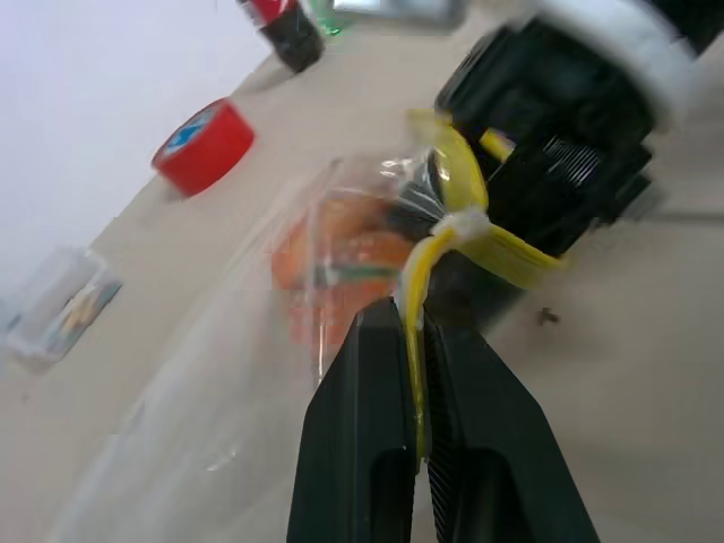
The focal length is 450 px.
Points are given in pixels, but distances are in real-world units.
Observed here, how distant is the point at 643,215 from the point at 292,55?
1.698 feet

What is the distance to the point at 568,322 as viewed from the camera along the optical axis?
0.489ft

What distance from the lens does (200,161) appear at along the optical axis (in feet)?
1.557

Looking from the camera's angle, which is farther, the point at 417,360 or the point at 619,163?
the point at 619,163

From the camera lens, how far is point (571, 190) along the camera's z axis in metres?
0.121

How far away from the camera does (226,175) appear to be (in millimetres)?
483

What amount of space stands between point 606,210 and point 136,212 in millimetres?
599

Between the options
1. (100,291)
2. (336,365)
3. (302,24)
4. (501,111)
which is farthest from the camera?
(302,24)

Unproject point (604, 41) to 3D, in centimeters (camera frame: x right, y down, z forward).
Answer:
(5.8, -5.5, 10.4)

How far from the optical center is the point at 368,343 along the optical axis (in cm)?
7.2

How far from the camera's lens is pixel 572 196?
12.1 cm

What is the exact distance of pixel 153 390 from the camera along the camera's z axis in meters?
0.276

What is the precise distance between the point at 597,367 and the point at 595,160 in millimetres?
63

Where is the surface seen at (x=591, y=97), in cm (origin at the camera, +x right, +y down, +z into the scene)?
(5.8, -4.5, 11.2)

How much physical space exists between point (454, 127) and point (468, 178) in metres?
0.021

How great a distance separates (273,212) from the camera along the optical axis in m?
0.346

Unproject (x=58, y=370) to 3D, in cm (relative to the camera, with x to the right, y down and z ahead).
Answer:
(-27.3, 8.8, 39.6)

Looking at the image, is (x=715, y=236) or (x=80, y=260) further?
(x=80, y=260)

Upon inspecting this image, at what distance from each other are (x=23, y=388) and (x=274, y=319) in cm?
33.0

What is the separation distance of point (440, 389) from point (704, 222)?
13.0 centimetres

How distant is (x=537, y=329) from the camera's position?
153 millimetres

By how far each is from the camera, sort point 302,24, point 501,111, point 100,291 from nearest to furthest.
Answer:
point 501,111, point 100,291, point 302,24
